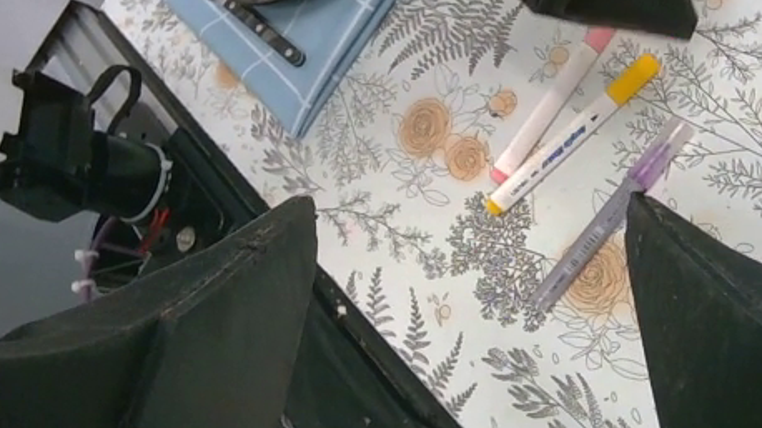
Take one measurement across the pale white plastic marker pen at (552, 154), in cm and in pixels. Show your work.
Actual size ≈ 12.3 cm
Edge pixels: (490, 212), (655, 59)
Size in pixels = √((655 - 490)² + (212 - 59)²) = 225 px
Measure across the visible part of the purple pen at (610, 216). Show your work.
Actual size ≈ 12.0 cm
Edge pixels: (538, 309), (683, 124)
Size in pixels = √((683 - 538)² + (309 - 124)²) = 235 px
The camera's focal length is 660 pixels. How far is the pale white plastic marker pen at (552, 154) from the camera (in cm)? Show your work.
Distance from the camera = focal length · actual size / size in pixels = 660 · 12.3 / 225 = 36.1 cm
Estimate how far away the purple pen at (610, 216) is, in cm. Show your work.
Distance from the camera = focal length · actual size / size in pixels = 660 · 12.0 / 235 = 33.7 cm
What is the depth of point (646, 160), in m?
0.33
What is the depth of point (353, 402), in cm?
38.6
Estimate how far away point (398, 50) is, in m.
0.45
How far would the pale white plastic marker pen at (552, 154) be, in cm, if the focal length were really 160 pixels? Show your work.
Distance from the camera = focal length · actual size / size in pixels = 160 · 12.3 / 225 = 8.7 cm
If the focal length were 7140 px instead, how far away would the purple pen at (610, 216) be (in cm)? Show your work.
Distance from the camera = focal length · actual size / size in pixels = 7140 · 12.0 / 235 = 364.6 cm
